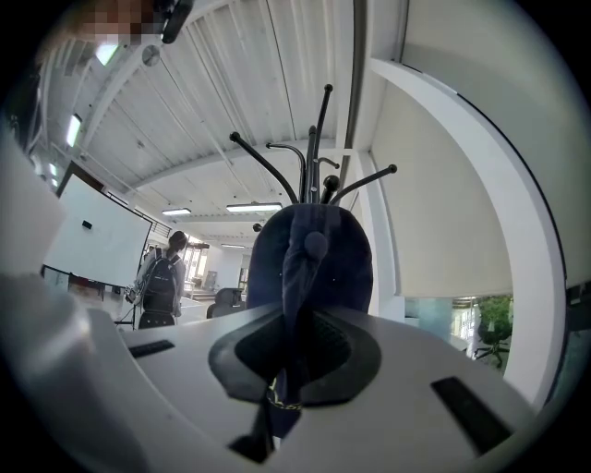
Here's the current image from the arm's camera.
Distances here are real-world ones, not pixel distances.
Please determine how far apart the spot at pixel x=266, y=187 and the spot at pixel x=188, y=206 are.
approximately 2.61 m
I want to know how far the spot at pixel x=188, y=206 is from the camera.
approximately 3.36 m
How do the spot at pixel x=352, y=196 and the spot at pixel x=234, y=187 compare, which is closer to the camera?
the spot at pixel x=352, y=196
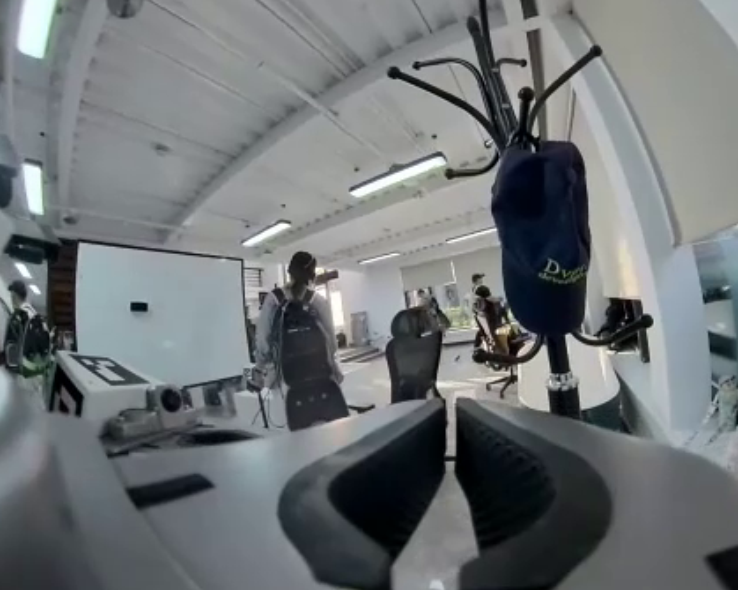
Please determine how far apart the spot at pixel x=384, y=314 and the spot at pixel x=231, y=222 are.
approximately 2.94 m
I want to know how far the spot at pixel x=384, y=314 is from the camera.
approximately 4.55 m
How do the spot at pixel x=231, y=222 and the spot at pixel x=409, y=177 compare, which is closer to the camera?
the spot at pixel x=409, y=177
